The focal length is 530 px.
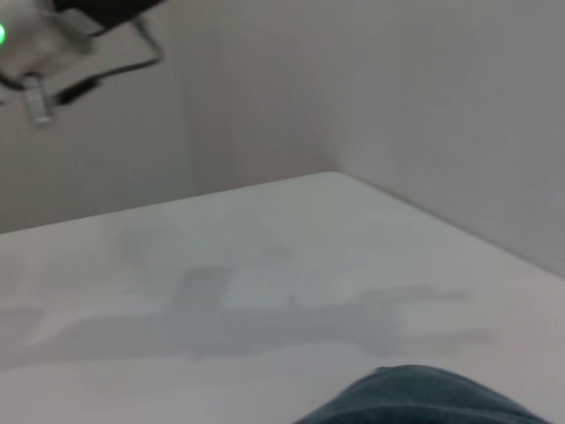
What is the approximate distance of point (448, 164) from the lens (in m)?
0.564

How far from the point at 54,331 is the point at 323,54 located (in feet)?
1.577

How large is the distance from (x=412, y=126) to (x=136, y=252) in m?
0.331

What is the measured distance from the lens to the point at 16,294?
49.3 cm

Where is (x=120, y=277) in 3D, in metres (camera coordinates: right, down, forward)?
(-0.159, 0.061, 0.508)

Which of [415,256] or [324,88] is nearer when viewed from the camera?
[415,256]

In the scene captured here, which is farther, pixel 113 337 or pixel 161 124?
pixel 161 124

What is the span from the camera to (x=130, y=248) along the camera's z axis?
57.0 centimetres

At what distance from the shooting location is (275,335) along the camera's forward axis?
40.1cm

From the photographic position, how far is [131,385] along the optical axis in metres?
0.360

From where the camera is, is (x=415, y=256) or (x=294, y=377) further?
(x=415, y=256)

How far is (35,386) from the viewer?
14.41 inches

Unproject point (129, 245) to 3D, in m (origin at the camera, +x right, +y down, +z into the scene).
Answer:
(-0.171, 0.034, 0.578)

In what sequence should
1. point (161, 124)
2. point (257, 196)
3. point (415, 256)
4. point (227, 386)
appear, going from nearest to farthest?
point (227, 386) < point (415, 256) < point (257, 196) < point (161, 124)

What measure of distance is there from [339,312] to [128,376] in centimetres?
16.3

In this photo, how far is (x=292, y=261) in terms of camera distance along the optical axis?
0.513m

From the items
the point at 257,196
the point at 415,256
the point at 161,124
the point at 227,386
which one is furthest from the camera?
the point at 161,124

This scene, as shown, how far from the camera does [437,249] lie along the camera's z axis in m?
0.511

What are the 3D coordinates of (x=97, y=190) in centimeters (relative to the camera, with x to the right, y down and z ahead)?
(-39.7, -4.8, 111.7)

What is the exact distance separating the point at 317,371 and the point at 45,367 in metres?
0.195

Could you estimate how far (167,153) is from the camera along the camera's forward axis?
114.0 centimetres

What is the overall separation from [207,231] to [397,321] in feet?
0.874

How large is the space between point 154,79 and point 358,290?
78.1cm
